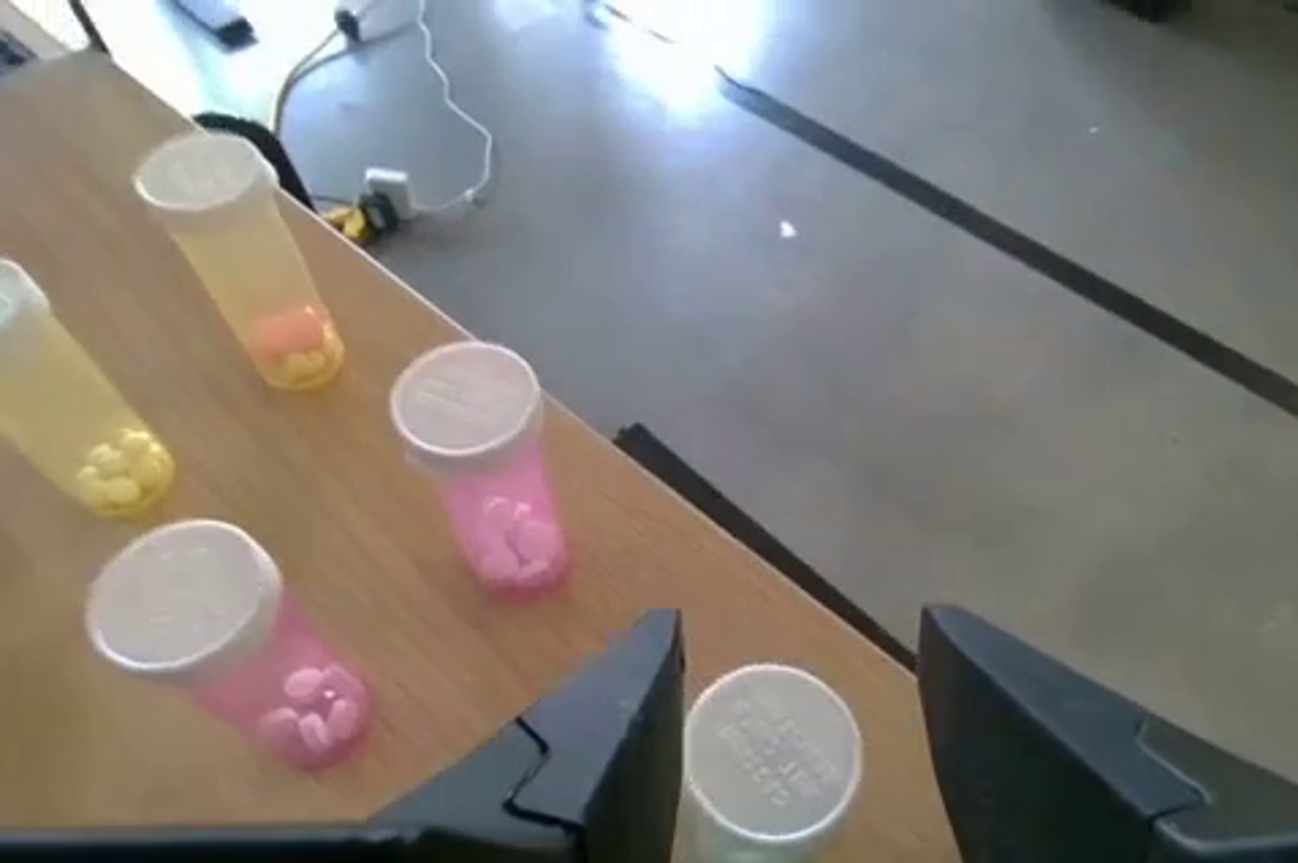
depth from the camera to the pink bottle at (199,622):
134 mm
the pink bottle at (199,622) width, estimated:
24 mm
